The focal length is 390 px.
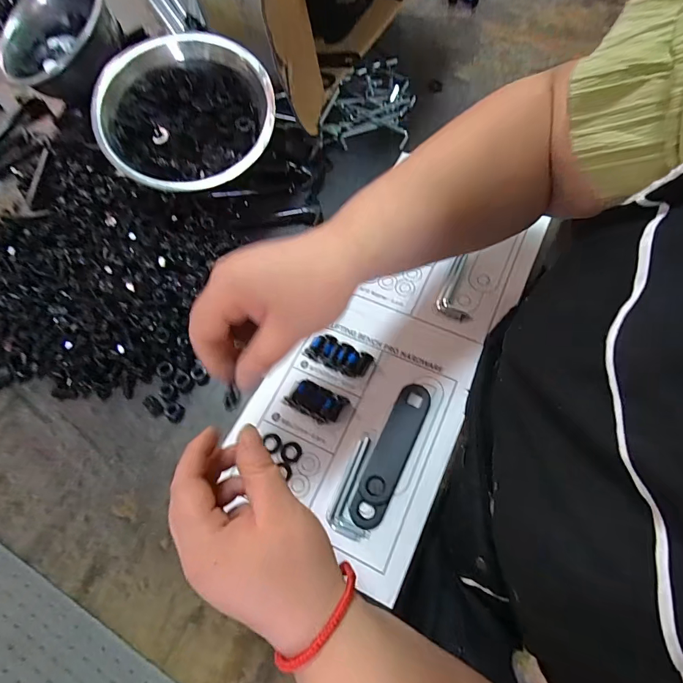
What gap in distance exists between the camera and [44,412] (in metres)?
0.39

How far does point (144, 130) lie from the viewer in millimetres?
419

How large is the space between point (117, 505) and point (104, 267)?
231 millimetres

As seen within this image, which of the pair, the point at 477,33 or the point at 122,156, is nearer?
the point at 122,156

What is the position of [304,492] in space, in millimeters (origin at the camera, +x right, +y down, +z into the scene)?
(-33, 133, 339)

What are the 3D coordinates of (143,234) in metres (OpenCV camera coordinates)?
(-0.216, -0.117, 0.420)

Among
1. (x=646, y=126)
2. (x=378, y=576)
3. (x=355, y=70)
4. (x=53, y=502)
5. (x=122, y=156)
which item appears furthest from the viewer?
(x=355, y=70)

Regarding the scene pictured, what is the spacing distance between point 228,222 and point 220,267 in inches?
9.89

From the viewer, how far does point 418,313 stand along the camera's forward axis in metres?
0.40

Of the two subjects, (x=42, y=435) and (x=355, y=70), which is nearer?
(x=42, y=435)

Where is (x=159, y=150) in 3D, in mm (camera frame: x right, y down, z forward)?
(-198, -207, 419)

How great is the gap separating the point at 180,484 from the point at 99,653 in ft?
0.67

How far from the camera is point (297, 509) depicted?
0.740ft

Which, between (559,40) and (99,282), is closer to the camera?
(99,282)

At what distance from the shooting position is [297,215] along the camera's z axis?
45.3cm

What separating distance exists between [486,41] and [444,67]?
0.279 ft

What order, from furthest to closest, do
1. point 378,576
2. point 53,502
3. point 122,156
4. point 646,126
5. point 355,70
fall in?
point 355,70 > point 122,156 > point 53,502 > point 378,576 > point 646,126

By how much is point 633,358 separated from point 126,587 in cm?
39.6

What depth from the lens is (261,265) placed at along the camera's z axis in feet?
0.73

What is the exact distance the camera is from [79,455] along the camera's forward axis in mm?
369

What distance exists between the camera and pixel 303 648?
19.8cm

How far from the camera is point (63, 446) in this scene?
0.37 metres

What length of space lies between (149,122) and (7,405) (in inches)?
13.08
